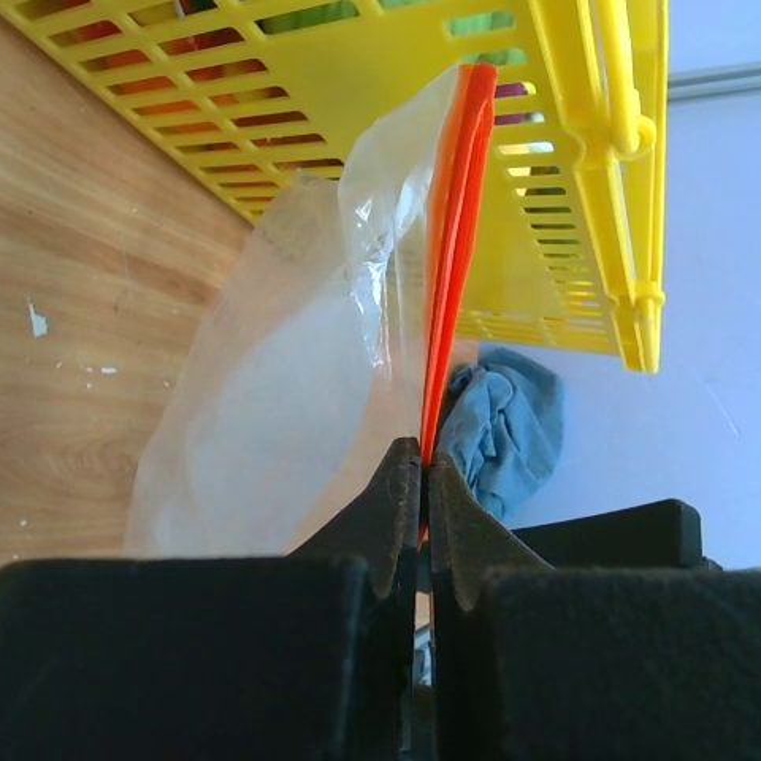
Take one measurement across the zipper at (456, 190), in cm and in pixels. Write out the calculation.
Real size ≈ 7.7 cm
Edges: (421, 416), (477, 64)
Apparent size = sqrt((477 - 421)^2 + (416 - 64)^2) = 356 px
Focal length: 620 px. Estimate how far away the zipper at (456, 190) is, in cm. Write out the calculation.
Depth = focal length * real size / apparent size = 620 * 7.7 / 356 = 13.4 cm
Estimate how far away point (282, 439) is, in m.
0.174
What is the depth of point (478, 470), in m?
0.705
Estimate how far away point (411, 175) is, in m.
0.141
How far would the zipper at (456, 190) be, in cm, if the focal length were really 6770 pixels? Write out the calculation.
Depth = focal length * real size / apparent size = 6770 * 7.7 / 356 = 146.4 cm
